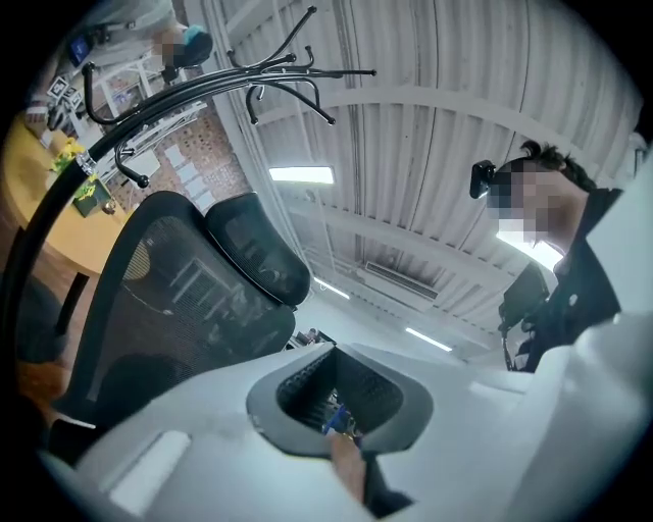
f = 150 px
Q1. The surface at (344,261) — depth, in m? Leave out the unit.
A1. 3.169

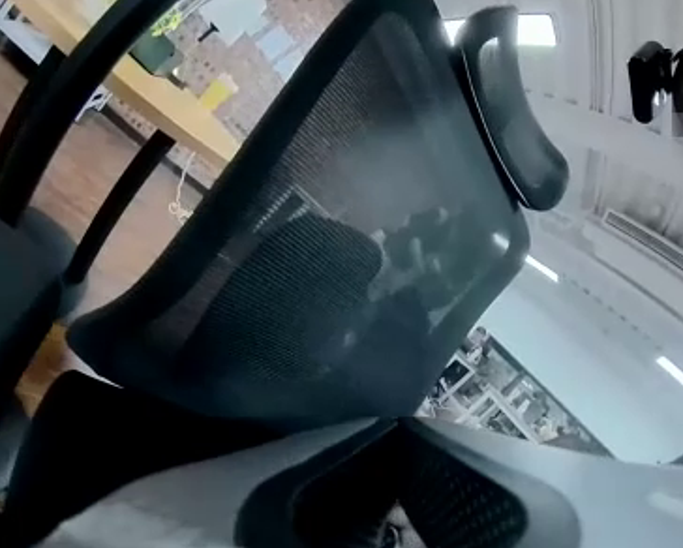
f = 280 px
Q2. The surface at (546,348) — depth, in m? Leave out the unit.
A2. 3.211

